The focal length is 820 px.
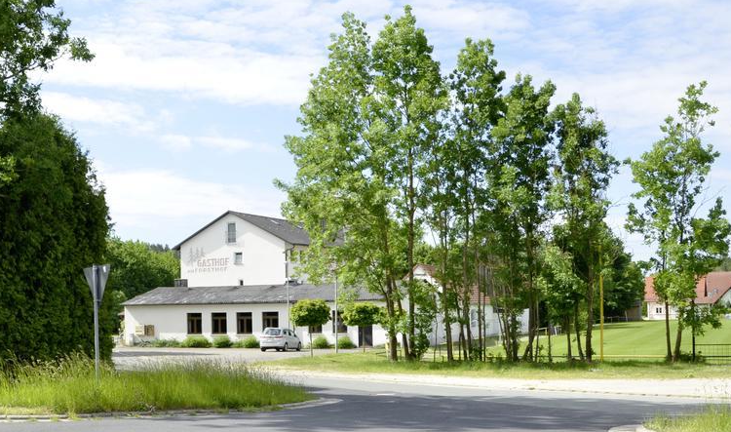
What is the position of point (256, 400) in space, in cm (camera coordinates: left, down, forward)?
(213, 360, 1586)

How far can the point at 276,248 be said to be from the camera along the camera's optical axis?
67485mm

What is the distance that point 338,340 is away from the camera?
182 ft

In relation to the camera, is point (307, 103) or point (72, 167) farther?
point (307, 103)

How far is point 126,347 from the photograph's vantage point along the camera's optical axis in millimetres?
61717

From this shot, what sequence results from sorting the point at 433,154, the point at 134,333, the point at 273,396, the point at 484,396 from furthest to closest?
1. the point at 134,333
2. the point at 433,154
3. the point at 484,396
4. the point at 273,396

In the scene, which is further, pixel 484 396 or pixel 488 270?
pixel 488 270

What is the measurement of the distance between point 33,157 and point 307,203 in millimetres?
18640

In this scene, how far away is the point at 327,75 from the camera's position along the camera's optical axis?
34797 millimetres

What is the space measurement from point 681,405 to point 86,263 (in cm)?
1440

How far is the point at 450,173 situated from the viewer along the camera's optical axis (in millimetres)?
32250

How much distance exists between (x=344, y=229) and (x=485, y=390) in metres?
14.5

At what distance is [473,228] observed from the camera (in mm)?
32607

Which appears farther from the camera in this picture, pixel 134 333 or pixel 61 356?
pixel 134 333

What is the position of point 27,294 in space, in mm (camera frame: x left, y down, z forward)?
(7726, 1807, 18658)

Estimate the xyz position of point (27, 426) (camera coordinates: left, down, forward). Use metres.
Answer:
(5.13, 3.20, 12.32)

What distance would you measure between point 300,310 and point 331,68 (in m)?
17.6

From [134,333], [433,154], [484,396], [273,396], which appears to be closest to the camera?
[273,396]

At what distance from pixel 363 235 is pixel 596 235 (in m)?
9.60

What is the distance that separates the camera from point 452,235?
33444 mm

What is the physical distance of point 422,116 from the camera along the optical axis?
31.7m

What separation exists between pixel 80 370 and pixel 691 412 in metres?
11.7

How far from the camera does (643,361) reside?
31521 millimetres
